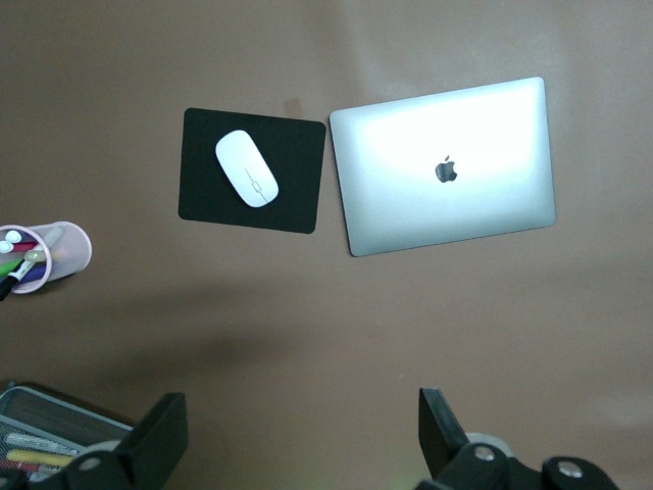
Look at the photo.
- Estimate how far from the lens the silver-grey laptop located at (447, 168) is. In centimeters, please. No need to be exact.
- Roughly 57 cm.
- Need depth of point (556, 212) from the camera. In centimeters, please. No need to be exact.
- Roughly 58 cm.
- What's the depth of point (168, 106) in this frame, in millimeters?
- Roughly 569 mm.
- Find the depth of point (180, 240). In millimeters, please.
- Roughly 598 mm.
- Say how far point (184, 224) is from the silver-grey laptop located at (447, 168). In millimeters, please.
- Roughly 397 mm.
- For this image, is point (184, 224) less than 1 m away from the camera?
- Yes.
